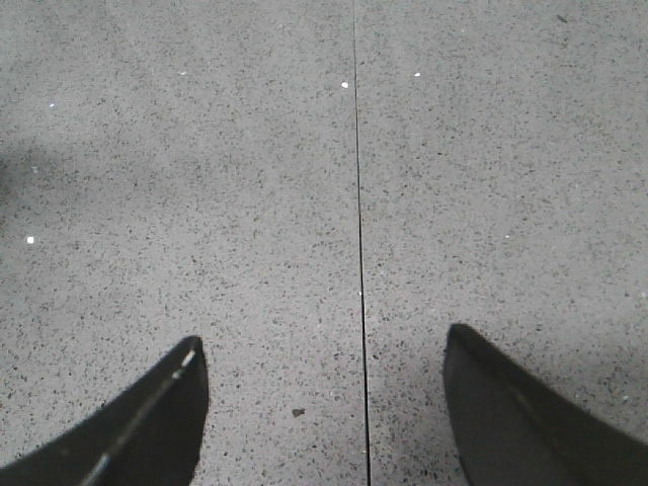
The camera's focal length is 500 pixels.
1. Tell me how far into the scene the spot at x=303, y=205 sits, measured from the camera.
About 36.1 centimeters
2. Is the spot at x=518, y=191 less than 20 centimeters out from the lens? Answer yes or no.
No
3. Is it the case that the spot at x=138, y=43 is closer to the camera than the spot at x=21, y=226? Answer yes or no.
No
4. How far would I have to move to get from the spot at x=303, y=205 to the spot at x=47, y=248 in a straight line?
About 19.8 centimeters
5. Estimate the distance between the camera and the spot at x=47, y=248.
About 38.1 centimeters
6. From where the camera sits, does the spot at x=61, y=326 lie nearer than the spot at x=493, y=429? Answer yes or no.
No
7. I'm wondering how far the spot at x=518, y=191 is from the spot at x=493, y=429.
About 27.6 centimeters
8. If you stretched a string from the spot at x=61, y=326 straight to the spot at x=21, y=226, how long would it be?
About 10.2 centimeters
